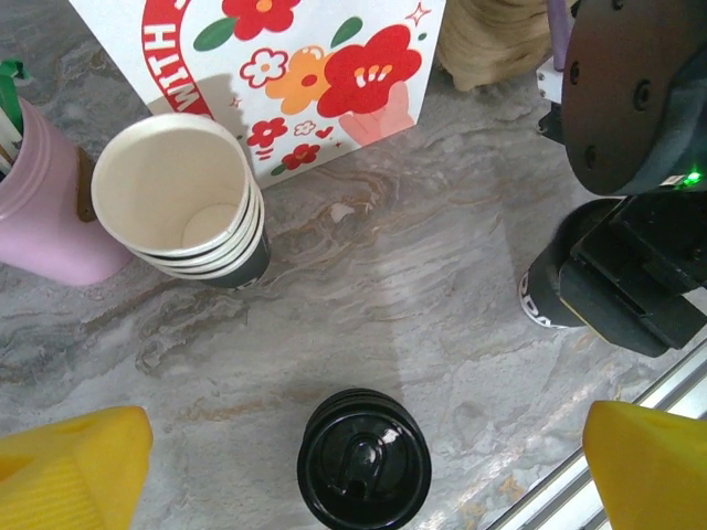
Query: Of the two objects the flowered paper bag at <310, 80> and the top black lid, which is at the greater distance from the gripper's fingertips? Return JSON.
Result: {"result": "flowered paper bag"}
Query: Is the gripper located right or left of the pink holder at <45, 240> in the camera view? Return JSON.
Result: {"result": "right"}
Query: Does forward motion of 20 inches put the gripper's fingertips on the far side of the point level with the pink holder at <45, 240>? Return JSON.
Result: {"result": true}
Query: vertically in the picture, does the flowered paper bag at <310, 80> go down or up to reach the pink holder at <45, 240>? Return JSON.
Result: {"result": "down"}
